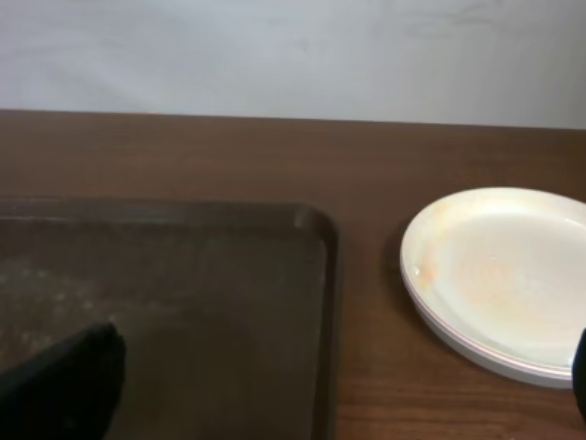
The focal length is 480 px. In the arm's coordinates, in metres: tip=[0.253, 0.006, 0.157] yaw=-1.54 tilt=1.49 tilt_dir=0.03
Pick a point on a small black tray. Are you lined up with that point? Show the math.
Small black tray: pixel (208, 276)
Where the gripper would land if lowered straight down: below the picture
Gap right in the picture ≈ -0.102 m
Gap up in the picture ≈ 0.209 m
Picture right, in the arm's axes = (cos(yaw), sin(yaw)) = (cos(-1.54), sin(-1.54)) = (0.031, -1.000)
Picture up, in the arm's axes = (-sin(yaw), cos(yaw)) = (1.000, 0.031)
Move = gap right · picture right + gap up · picture up = -0.102 · (0.031, -1.000) + 0.209 · (1.000, 0.031) = (0.206, 0.108) m
New position = tip + move = (0.253, 0.006) + (0.206, 0.108) = (0.459, 0.114) m
Distance to move = √(0.206² + 0.108²) = 0.233 m
Lined up (within 0.02 m)? 0.233 ≥ 0.02, so no
